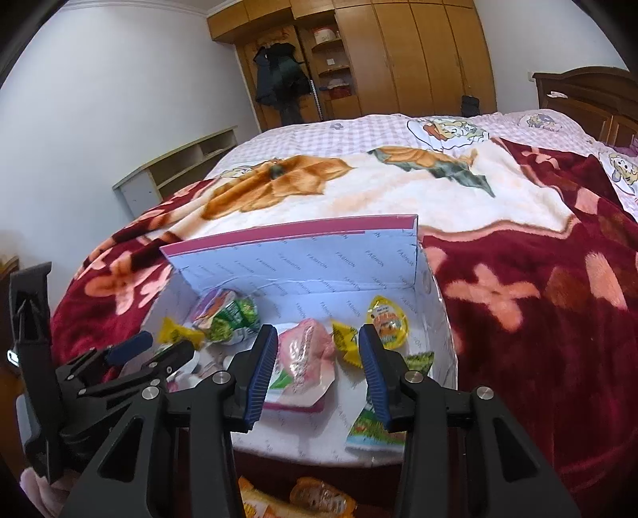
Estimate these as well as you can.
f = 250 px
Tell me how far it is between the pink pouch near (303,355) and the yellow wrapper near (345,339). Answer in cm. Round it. 3 centimetres or so.
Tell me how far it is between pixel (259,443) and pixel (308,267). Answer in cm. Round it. 16 centimetres or so.
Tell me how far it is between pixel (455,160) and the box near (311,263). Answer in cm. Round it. 48 centimetres or so.
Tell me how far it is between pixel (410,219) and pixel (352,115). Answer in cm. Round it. 280 centimetres or so.
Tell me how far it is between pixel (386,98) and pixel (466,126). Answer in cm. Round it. 194 centimetres or so.
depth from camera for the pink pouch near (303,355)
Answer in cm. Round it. Approximately 16 centimetres.
